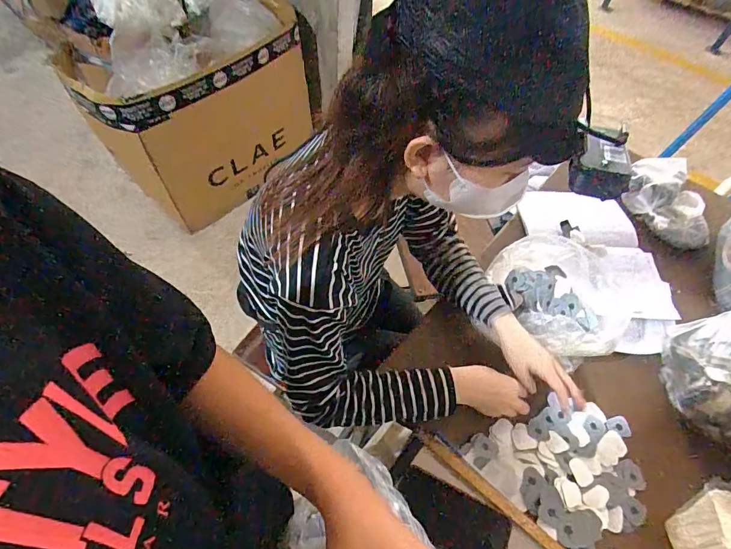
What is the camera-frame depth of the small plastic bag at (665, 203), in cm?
96.0
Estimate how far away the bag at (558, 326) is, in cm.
75.9
